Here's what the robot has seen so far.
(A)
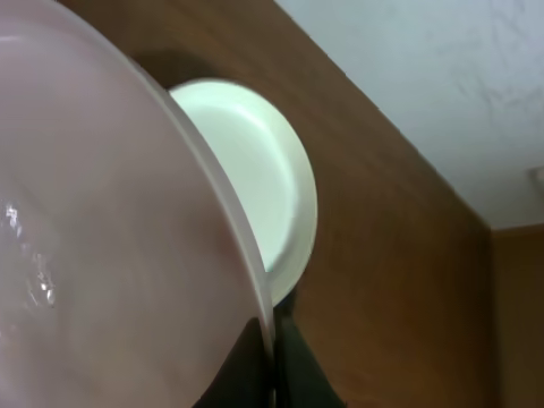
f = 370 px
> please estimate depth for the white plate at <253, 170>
about 338 mm
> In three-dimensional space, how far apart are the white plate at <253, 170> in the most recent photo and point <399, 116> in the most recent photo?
about 342 mm
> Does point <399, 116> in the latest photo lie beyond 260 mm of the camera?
yes
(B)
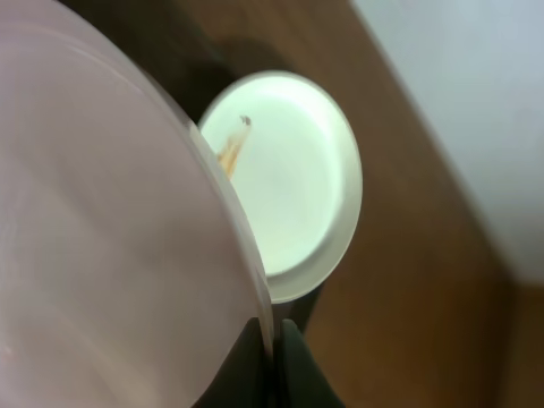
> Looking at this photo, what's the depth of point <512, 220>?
about 662 mm
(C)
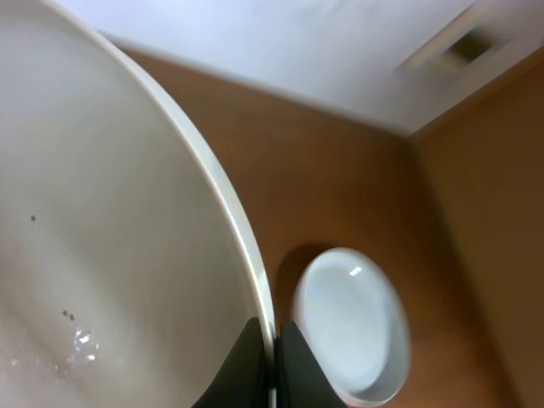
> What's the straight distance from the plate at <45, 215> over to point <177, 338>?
about 59 mm
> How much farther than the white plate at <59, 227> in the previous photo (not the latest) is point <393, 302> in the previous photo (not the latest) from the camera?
about 357 mm
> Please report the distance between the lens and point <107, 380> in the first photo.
about 123 mm
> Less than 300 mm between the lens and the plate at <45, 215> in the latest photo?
yes
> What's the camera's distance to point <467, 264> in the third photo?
about 725 mm
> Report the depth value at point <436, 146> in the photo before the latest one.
about 588 mm
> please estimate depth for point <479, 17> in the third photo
about 548 mm
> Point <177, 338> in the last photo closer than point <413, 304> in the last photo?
yes
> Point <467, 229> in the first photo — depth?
about 755 mm
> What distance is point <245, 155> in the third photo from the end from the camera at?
about 332 mm
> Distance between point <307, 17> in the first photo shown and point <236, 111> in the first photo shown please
about 217 mm
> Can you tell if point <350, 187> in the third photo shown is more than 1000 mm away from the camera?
no
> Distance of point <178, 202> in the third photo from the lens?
about 101 mm
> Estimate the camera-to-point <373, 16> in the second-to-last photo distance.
about 446 mm
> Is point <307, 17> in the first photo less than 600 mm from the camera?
yes
